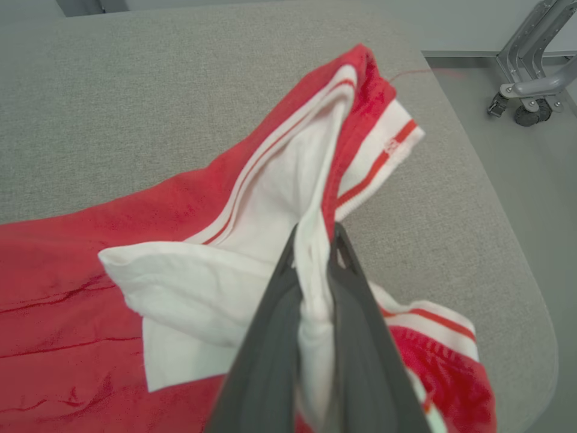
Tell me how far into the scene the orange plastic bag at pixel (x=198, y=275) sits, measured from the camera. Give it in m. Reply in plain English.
I don't see the orange plastic bag anywhere in the frame.
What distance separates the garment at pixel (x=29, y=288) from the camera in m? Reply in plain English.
The camera is separated from the garment at pixel (x=29, y=288) by 0.192 m.
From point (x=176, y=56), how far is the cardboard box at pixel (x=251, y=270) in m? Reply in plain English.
I'd need a view that shows the cardboard box, and this one doesn't.
